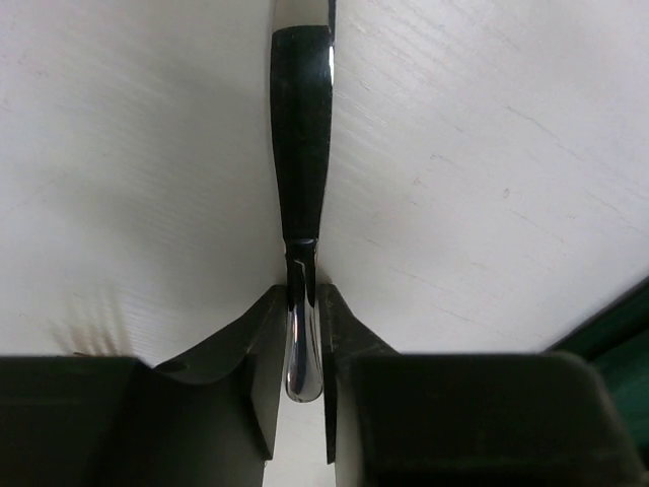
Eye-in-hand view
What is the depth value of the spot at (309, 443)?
22.5 centimetres.
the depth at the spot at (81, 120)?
10.5 centimetres.
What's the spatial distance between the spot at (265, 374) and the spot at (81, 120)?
8.2 centimetres.
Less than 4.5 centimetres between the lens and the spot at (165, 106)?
No.
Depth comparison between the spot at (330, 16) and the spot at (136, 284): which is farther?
The spot at (136, 284).
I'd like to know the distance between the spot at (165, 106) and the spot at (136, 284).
6.8 centimetres.
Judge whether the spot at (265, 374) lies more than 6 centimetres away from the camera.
Yes.
